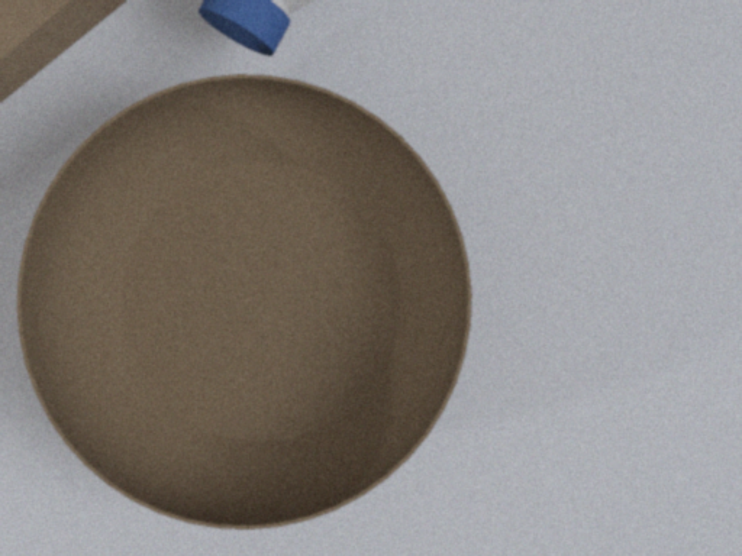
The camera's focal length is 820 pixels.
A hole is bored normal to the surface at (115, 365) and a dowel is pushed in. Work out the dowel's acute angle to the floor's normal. approx. 38°
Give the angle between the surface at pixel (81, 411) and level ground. approx. 70°
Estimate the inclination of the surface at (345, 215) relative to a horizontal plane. approx. 0°
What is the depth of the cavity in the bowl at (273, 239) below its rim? approx. 0.040 metres
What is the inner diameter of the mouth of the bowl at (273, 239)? approx. 0.150 metres
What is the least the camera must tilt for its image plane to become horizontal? approx. 2°
